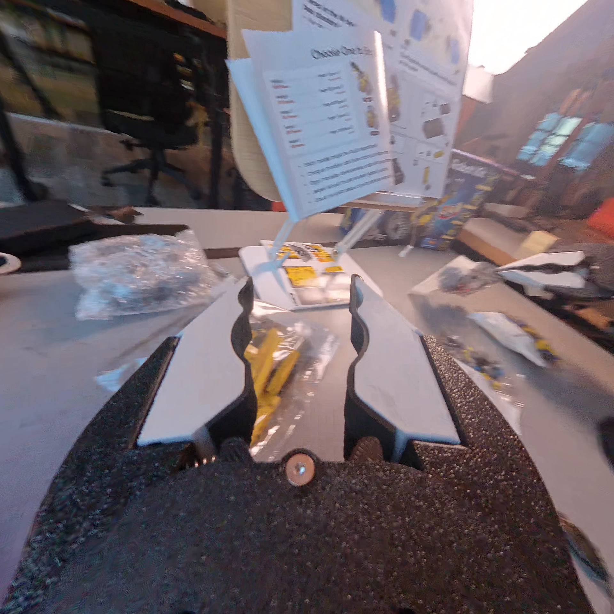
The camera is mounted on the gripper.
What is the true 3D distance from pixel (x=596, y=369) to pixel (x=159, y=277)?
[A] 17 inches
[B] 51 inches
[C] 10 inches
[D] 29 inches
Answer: [D] 29 inches
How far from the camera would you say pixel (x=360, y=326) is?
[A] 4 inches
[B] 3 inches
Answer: [A] 4 inches
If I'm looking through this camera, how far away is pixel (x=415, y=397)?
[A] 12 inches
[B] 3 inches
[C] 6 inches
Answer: [B] 3 inches
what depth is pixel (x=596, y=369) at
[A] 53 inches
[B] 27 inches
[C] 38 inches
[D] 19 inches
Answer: [D] 19 inches
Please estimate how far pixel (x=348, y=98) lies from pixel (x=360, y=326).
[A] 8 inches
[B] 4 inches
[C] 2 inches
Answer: [A] 8 inches
